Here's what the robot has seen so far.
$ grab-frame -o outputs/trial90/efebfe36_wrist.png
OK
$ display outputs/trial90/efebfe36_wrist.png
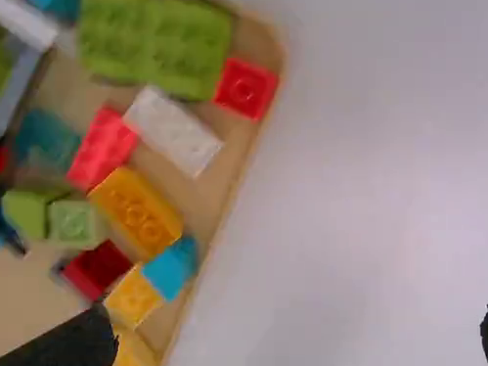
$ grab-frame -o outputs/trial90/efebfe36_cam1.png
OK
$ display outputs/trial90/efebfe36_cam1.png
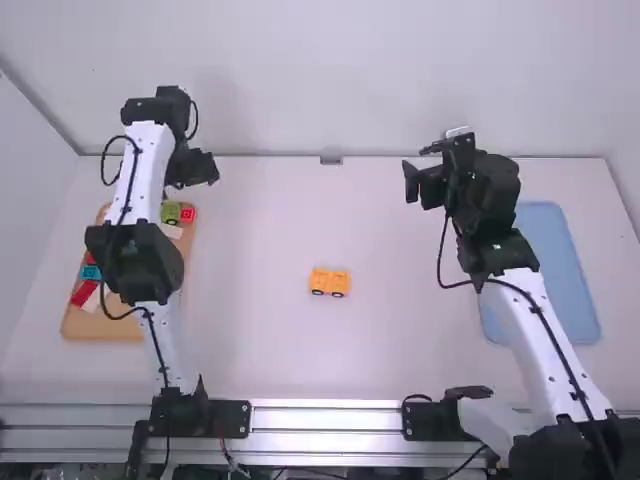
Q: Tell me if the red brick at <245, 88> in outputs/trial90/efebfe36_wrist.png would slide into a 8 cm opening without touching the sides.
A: yes
